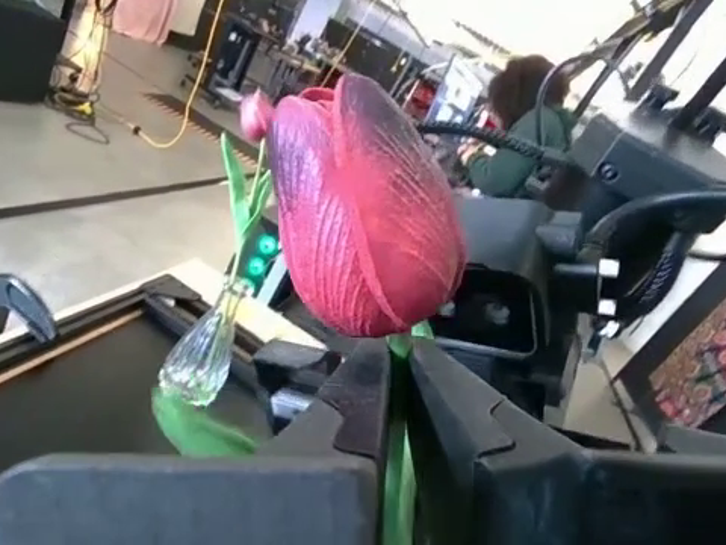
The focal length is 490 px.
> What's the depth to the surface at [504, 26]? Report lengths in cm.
Its depth is about 425.9 cm.
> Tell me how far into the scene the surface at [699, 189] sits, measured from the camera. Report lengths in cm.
Somewhere near 18.3 cm.
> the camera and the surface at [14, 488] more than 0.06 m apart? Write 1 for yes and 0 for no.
0
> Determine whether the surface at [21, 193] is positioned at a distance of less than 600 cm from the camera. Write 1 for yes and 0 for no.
1
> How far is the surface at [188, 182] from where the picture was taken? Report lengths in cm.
About 352.5 cm from the camera.
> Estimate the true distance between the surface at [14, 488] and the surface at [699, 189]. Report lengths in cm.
Approximately 21.6 cm.
